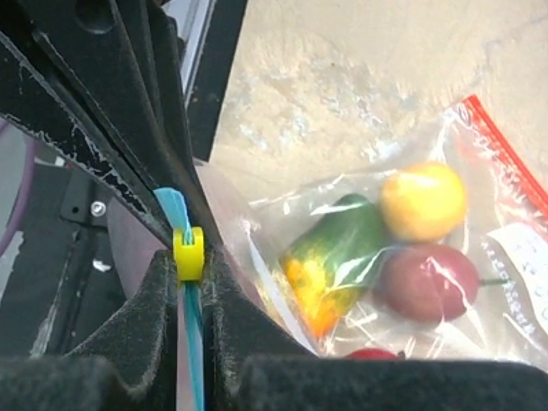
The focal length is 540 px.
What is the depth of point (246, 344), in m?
0.082
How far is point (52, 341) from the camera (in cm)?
44.3
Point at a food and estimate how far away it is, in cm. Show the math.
Pixel: (429, 283)
Endpoints: (381, 283), (480, 283)
Size in pixels = 480 − 381 = 99 px
Actual size ≈ 6.8 cm
Depth = focal length × actual size / size in pixels = 540 × 6.8 / 99 = 37.1 cm
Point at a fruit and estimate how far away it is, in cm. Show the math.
Pixel: (423, 198)
Endpoints: (409, 168), (440, 239)
Size in pixels = √((440 − 409)² + (239 − 168)²) = 77 px
Actual size ≈ 5.7 cm
Depth = focal length × actual size / size in pixels = 540 × 5.7 / 77 = 40.0 cm
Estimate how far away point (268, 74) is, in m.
0.510
